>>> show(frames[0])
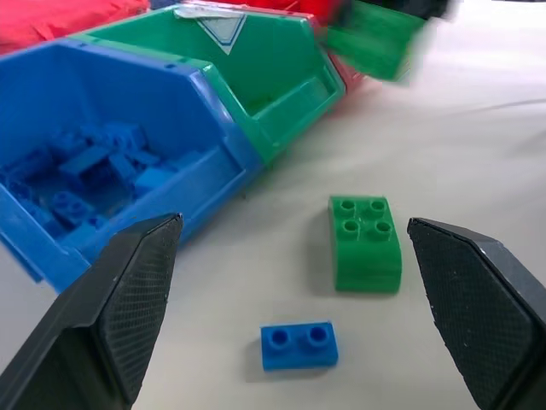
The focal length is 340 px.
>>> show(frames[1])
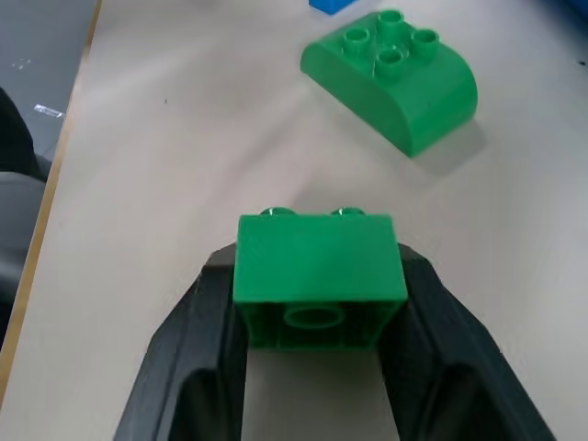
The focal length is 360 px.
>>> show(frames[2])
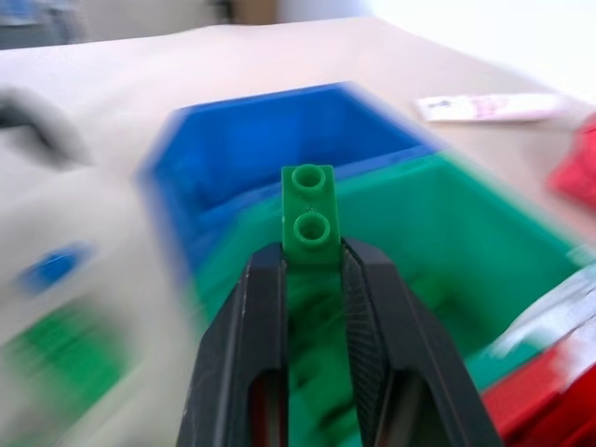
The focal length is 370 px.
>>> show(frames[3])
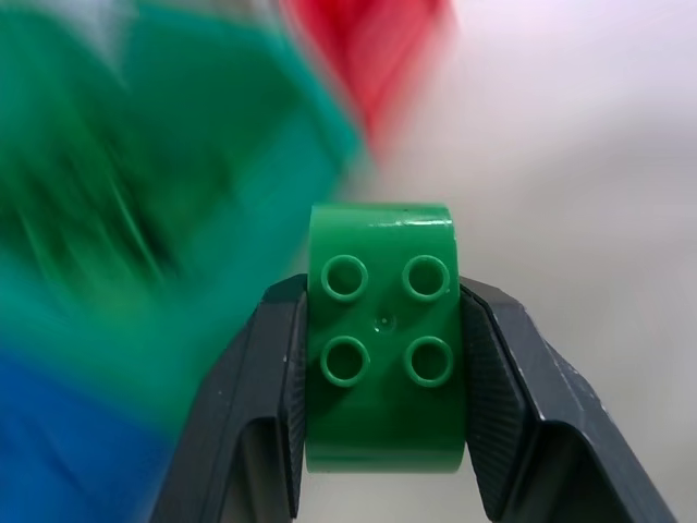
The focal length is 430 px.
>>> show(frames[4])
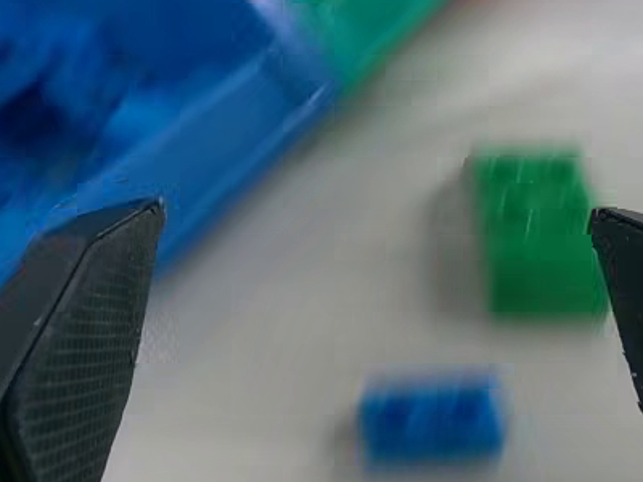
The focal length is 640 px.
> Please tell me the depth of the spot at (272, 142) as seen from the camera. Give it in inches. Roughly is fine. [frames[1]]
5 inches
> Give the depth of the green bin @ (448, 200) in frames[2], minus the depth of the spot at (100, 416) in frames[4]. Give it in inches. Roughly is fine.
6 inches
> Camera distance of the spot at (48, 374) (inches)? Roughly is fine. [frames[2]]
7 inches
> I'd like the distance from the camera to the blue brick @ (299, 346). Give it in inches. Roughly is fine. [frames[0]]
6 inches
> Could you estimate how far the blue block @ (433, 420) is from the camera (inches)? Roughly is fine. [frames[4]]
6 inches
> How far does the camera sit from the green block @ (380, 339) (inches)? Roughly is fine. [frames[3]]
3 inches
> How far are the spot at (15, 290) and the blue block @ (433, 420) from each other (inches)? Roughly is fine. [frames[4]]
4 inches
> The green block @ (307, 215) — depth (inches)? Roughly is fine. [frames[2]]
4 inches
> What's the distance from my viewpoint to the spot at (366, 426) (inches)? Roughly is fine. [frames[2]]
3 inches
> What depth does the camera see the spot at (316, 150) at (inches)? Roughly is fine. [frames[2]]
13 inches
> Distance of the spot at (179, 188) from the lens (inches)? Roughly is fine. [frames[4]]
7 inches
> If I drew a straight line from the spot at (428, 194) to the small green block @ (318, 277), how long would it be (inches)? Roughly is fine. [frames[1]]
3 inches
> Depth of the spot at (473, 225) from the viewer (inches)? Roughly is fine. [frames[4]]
8 inches
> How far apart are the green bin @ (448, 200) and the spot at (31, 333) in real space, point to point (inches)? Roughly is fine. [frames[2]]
10 inches
